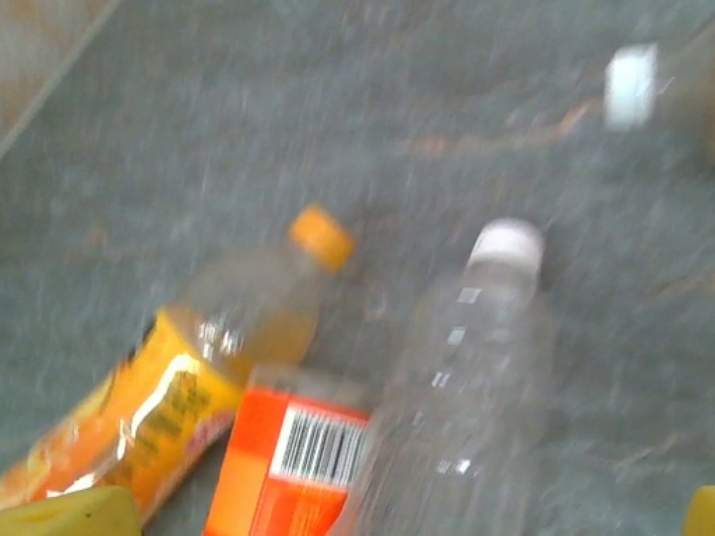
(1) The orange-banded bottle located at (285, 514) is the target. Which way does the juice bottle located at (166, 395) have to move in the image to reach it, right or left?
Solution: Right
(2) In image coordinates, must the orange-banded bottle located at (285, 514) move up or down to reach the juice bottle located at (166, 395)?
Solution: Up
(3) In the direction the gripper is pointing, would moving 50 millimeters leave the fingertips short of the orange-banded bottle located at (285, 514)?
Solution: Yes
